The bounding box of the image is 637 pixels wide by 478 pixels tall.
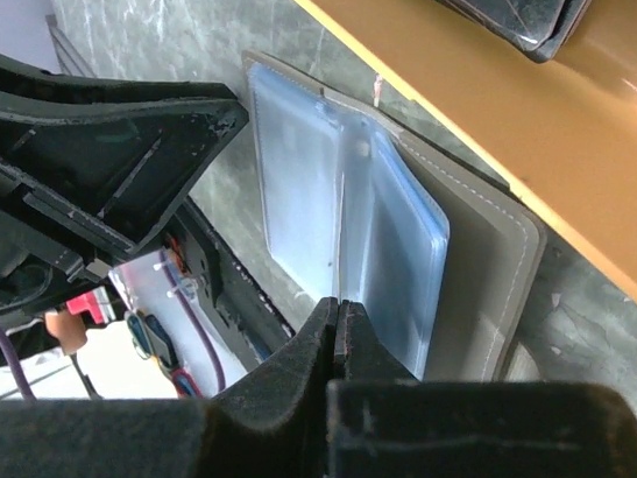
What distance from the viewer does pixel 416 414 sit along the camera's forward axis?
3.2 cm

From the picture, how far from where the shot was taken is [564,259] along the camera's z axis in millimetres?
129

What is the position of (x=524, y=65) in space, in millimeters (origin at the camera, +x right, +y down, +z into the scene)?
(44, -37, 103)

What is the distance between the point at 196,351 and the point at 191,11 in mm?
438

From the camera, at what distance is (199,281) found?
1.404 feet

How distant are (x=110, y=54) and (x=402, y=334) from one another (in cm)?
37.6

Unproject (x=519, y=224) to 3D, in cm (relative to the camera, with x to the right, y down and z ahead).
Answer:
(5.1, -0.4, 12.5)

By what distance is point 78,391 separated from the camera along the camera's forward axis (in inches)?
113.58

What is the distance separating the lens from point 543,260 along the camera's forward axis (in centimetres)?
13.4

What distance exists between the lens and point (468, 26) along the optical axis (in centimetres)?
11.1

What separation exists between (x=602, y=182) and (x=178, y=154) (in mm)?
190

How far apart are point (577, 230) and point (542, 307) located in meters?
0.076

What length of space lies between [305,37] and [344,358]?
13.7 cm

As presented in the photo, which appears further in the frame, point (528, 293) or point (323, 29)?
point (323, 29)

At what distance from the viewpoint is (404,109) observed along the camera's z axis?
0.525 ft

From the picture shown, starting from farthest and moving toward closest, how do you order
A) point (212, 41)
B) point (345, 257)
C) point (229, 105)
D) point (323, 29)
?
point (212, 41) > point (229, 105) > point (345, 257) > point (323, 29)

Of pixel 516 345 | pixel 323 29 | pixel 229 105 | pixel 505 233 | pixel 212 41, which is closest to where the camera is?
pixel 505 233

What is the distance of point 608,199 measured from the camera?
0.258 ft

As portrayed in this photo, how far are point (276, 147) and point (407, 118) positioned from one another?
66 mm

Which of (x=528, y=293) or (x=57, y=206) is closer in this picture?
(x=528, y=293)

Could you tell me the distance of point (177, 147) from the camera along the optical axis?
23.2cm

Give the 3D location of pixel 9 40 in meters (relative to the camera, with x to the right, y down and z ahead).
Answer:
(-0.335, -0.217, 0.582)

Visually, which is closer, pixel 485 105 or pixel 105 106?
pixel 485 105
